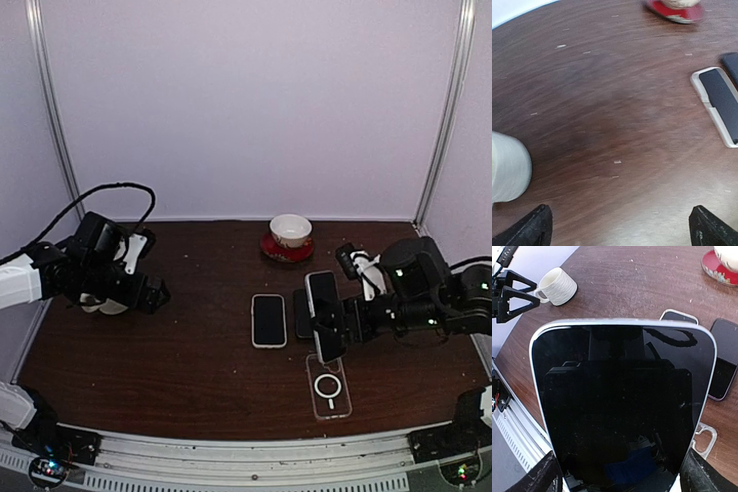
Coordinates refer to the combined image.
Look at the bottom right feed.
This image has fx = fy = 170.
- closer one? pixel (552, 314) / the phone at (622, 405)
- The nearer one is the phone at (622, 405).
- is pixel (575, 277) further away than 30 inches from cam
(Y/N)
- N
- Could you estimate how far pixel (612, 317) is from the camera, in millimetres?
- Around 418 millimetres.
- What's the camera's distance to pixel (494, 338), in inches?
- Estimated at 23.3 inches.
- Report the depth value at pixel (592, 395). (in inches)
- Somewhere near 2.7 inches.
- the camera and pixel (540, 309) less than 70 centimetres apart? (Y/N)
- Y
